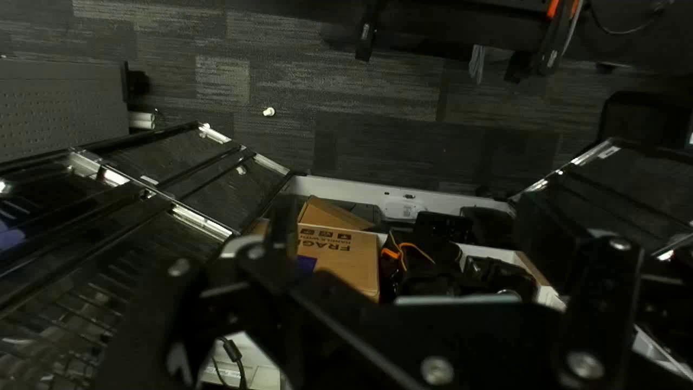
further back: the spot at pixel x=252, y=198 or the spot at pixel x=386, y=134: the spot at pixel x=386, y=134
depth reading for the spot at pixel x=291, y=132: 1.7 m
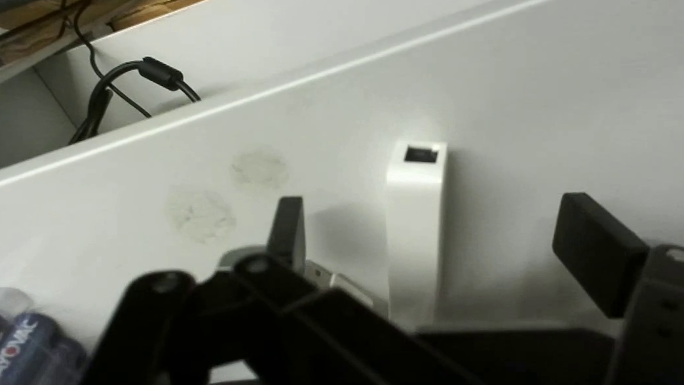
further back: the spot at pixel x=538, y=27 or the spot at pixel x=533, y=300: the spot at pixel x=533, y=300
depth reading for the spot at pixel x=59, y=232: 0.2 m
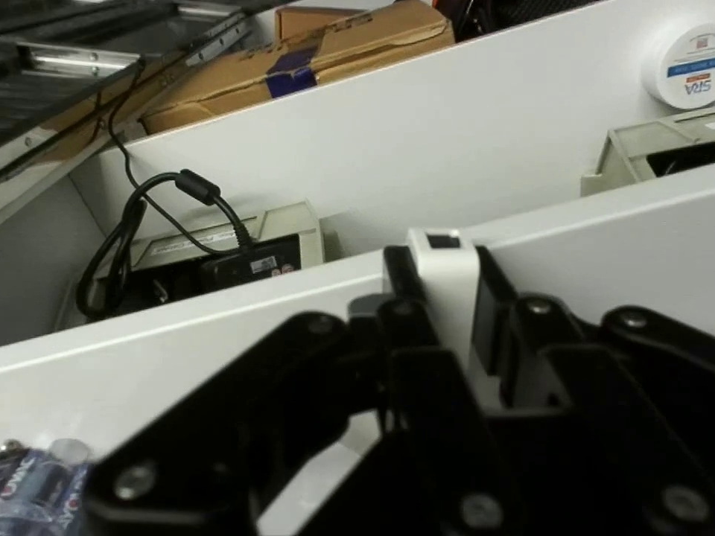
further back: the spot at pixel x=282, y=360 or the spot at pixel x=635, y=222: the spot at pixel x=635, y=222
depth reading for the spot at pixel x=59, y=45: 0.6 m
